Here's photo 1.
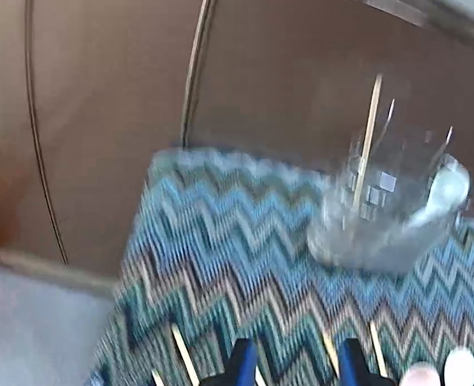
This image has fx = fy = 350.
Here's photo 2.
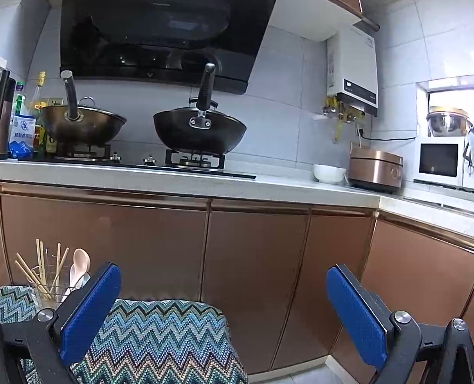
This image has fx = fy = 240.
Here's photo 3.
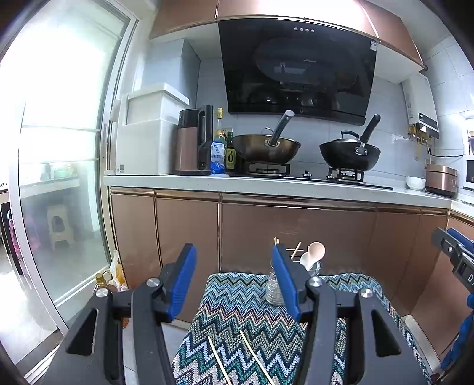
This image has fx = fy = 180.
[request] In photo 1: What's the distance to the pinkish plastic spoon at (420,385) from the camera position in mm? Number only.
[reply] 243
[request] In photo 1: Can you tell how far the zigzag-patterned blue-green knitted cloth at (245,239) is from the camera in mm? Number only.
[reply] 366
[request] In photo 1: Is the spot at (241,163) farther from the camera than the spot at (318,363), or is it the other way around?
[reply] spot at (241,163)
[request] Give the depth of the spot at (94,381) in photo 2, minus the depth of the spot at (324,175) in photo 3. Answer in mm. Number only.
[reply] -798
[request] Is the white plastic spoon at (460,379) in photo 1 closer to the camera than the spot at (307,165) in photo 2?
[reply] Yes
